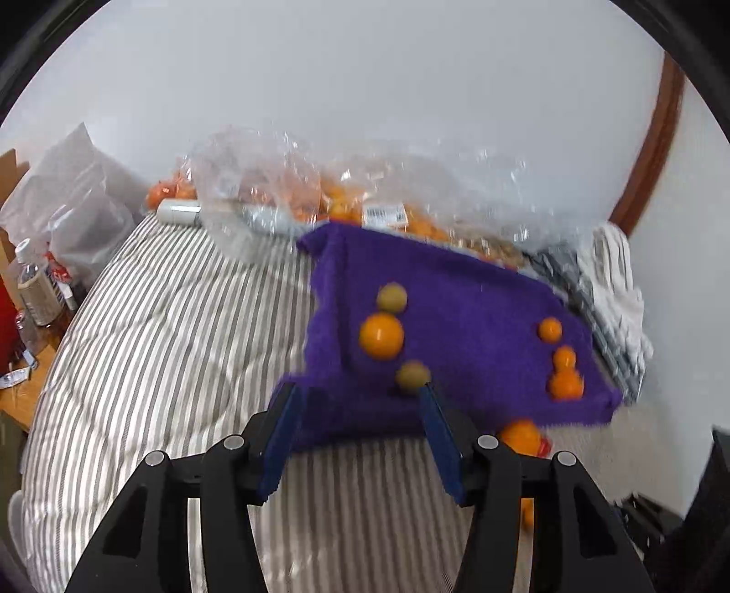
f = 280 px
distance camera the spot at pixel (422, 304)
approximately 28.1 cm
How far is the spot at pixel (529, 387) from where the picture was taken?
approximately 24.2 cm
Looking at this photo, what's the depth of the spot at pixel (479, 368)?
approximately 24.3 cm
